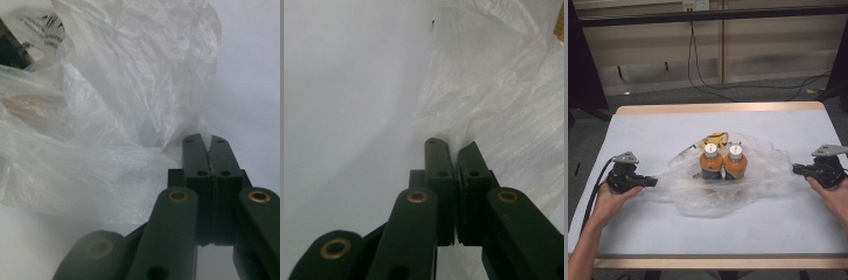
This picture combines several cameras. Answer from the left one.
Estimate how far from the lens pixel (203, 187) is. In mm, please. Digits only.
79

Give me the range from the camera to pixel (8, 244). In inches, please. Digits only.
5.7

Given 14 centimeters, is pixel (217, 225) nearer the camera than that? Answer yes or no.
yes

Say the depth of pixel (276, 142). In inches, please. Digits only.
6.1

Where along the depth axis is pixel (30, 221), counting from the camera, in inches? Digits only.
5.9

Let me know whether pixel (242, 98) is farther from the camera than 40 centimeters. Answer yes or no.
no

